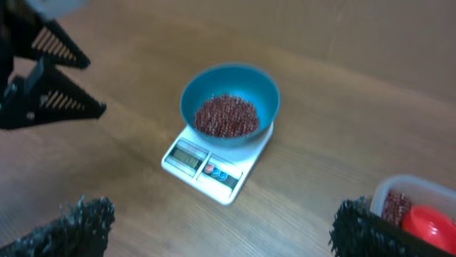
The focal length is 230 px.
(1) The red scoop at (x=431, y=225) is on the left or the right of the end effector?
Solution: right
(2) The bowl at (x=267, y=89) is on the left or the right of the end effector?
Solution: right
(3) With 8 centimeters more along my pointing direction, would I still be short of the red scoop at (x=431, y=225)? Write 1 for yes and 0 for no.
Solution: 1
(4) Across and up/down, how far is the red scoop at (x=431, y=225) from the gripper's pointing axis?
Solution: right by 0.267 meters, down by 0.169 meters
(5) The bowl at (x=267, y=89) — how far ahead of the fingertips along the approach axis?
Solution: 0.337 meters
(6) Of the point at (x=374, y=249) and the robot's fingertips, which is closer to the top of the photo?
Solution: the robot's fingertips
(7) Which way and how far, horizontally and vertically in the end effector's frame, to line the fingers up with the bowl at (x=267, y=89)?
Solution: right by 0.072 meters, down by 0.040 meters
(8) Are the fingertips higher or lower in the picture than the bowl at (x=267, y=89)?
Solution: lower
